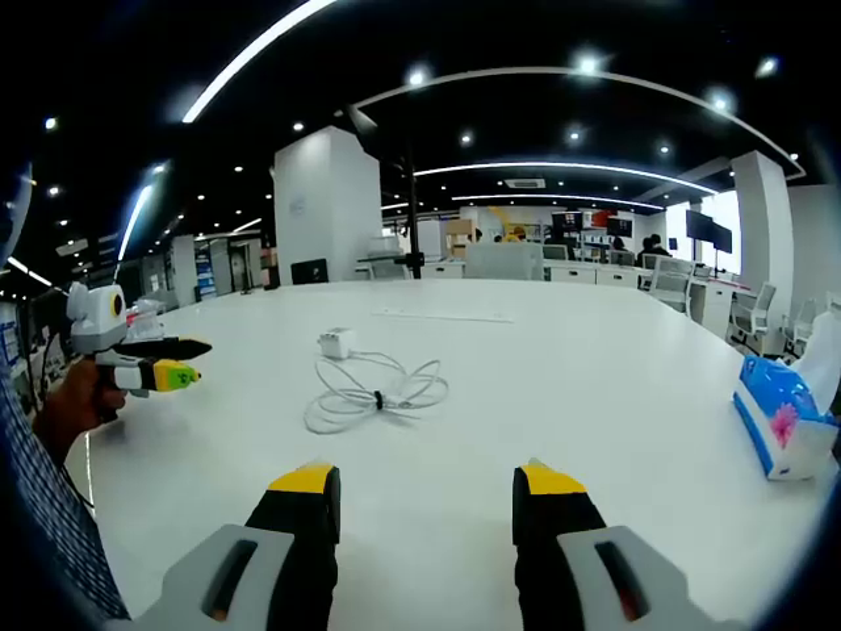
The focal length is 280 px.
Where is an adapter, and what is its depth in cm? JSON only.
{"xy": [337, 345], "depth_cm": 34.4}
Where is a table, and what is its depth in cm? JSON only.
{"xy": [631, 381], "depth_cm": 23.6}
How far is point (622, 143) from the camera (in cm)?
271.8
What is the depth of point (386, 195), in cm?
486.3
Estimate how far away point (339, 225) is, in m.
2.769
